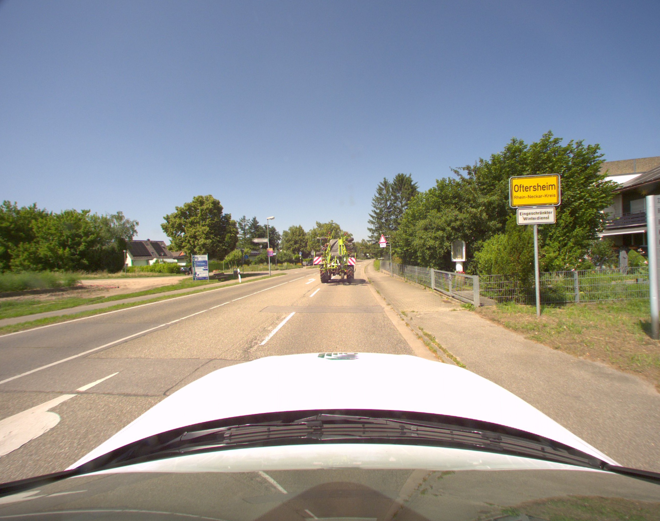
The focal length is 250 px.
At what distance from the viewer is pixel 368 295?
35.6ft

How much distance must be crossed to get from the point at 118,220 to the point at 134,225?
2.48 meters

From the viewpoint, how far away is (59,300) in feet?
48.5

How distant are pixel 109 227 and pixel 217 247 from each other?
34.2 meters

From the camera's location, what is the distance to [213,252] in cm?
2709

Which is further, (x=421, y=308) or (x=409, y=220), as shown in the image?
(x=409, y=220)

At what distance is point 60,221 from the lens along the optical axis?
41.0 m

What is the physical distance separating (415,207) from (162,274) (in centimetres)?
4173

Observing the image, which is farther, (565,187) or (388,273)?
(388,273)

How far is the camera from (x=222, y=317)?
6.94m

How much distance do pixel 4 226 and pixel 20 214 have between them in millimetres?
3264

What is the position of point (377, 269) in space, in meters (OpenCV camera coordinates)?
(5.58, 1.36, 31.98)

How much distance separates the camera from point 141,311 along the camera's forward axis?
818 cm

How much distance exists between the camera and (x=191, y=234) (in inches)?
1014

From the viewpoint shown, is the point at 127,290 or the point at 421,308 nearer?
the point at 421,308

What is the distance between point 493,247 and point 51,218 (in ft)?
230

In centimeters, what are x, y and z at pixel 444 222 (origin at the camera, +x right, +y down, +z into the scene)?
(483, -156, 1081)

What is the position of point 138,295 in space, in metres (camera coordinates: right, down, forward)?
(-12.55, 2.28, 15.77)

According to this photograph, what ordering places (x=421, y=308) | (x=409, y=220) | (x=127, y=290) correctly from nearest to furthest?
(x=421, y=308)
(x=409, y=220)
(x=127, y=290)

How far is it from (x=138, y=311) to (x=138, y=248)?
76.0 meters

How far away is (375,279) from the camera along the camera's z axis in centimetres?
1899

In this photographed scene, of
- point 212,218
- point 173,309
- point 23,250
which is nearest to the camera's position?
point 173,309

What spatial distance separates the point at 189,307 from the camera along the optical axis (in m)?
8.65
